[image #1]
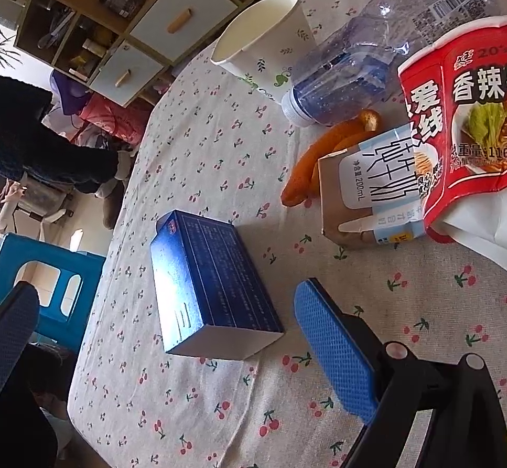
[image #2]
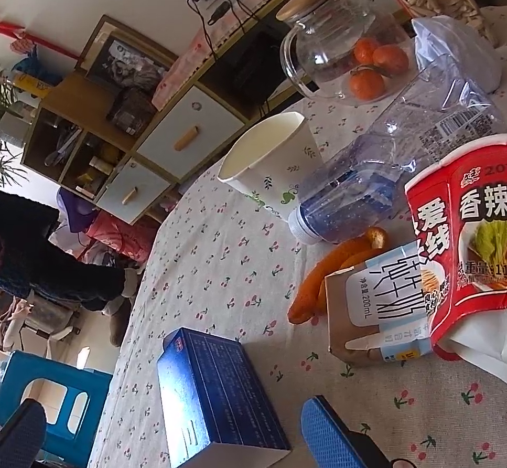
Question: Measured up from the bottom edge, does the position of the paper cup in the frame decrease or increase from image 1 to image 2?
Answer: Decrease

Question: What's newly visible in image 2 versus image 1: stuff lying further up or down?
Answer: Up

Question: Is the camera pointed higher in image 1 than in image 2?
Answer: No

